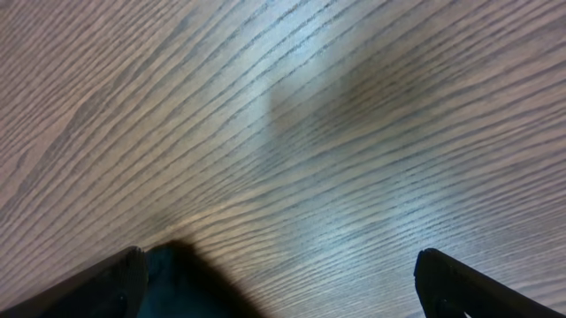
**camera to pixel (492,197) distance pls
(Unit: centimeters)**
19.2 centimeters

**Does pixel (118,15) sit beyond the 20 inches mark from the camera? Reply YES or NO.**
NO

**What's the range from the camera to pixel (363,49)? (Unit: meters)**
0.173 meters

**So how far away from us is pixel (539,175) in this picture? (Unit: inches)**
7.1 inches

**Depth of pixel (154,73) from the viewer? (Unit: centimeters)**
20.1 centimeters

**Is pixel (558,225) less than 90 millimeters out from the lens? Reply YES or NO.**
NO

